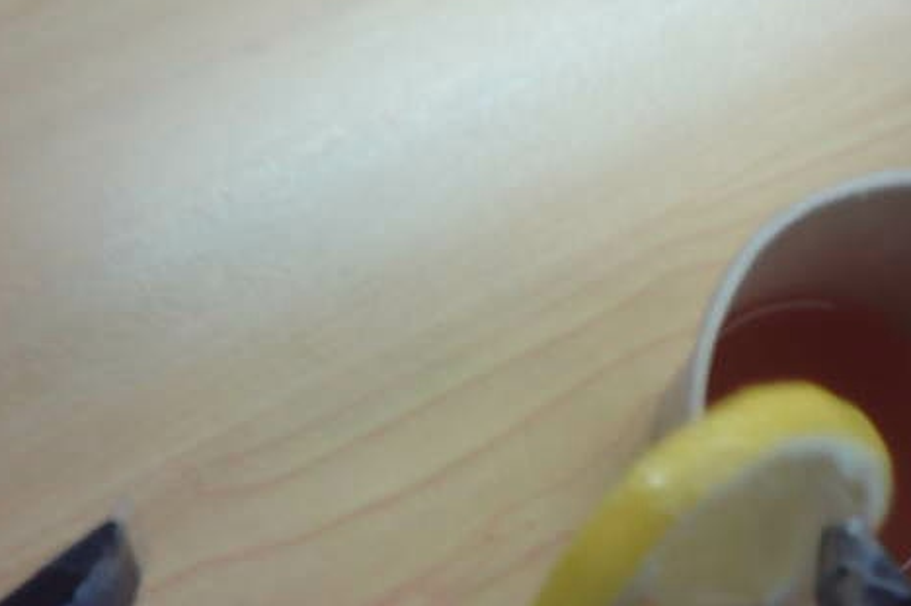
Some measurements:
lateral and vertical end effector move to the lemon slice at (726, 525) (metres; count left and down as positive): (-0.028, -0.001)
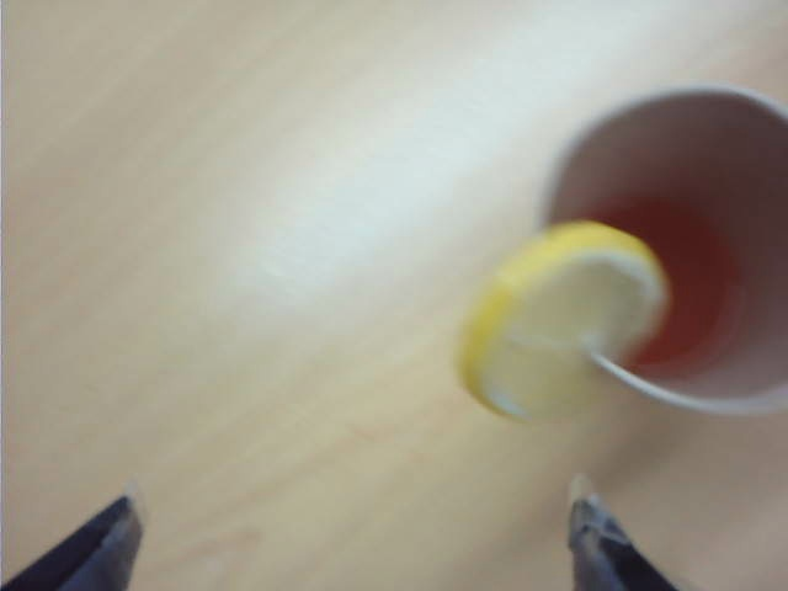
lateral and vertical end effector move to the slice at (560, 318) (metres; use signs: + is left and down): (-0.042, -0.018)
